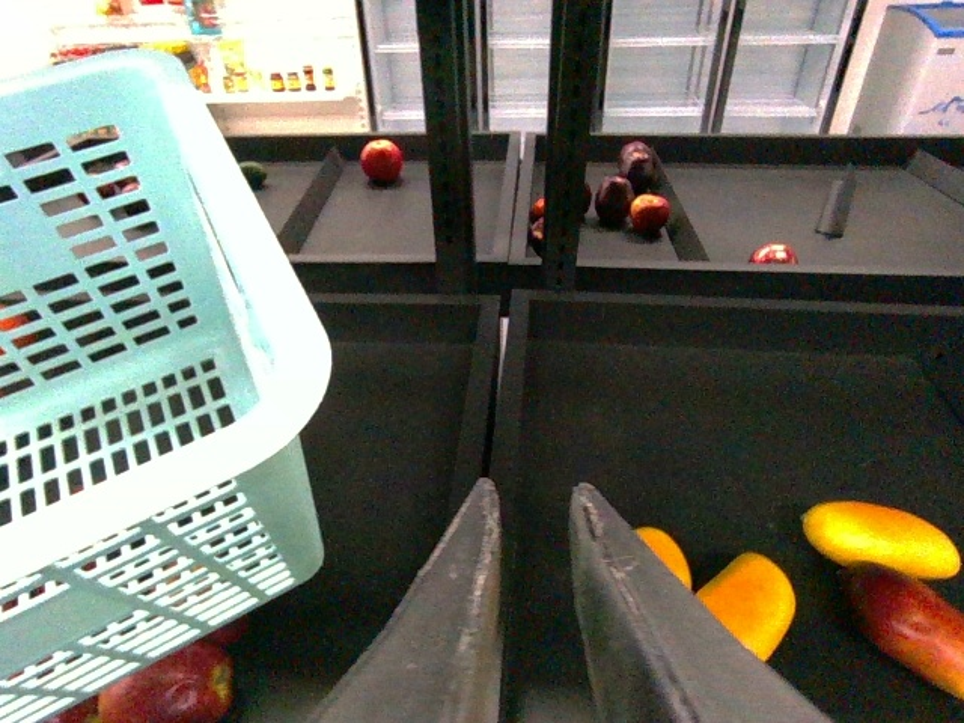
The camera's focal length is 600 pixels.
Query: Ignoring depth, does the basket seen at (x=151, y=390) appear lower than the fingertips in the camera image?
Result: no
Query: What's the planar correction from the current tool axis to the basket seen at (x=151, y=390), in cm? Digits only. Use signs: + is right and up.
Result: -24.6, -15.8
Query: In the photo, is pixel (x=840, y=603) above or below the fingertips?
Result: below
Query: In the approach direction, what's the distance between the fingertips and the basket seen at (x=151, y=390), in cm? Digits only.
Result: 28.6
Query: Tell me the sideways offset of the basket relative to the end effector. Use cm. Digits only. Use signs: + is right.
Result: -24.6
